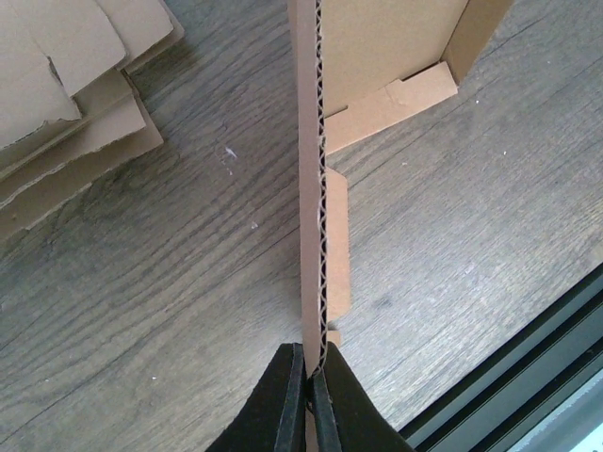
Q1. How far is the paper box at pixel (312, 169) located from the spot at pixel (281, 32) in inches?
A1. about 10.8 in

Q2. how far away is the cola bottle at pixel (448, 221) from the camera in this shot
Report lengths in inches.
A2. There isn't a cola bottle in this view.

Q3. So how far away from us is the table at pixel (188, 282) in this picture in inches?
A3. about 11.6 in

